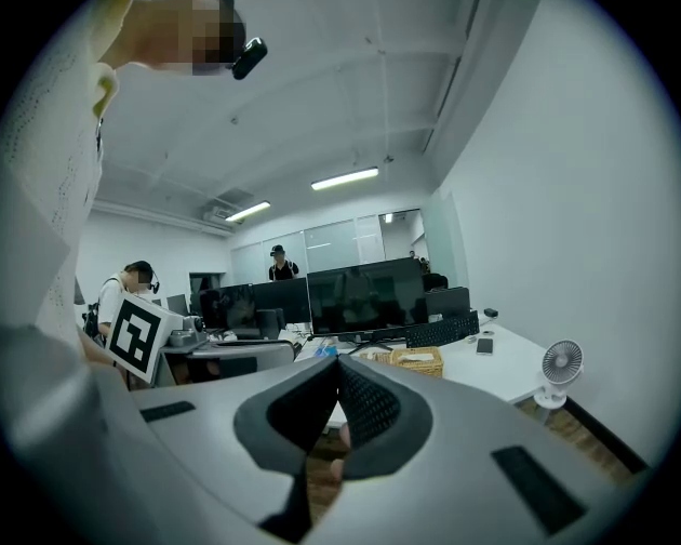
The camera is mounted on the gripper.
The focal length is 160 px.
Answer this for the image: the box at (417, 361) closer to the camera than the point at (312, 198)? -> Yes
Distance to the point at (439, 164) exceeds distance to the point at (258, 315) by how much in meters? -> 1.51 metres
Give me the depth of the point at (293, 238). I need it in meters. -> 3.67 metres
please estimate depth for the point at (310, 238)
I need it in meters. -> 3.60 metres
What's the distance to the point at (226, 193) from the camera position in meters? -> 3.16 metres
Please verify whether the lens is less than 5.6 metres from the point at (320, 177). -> Yes
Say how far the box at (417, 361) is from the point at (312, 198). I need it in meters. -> 3.79 metres
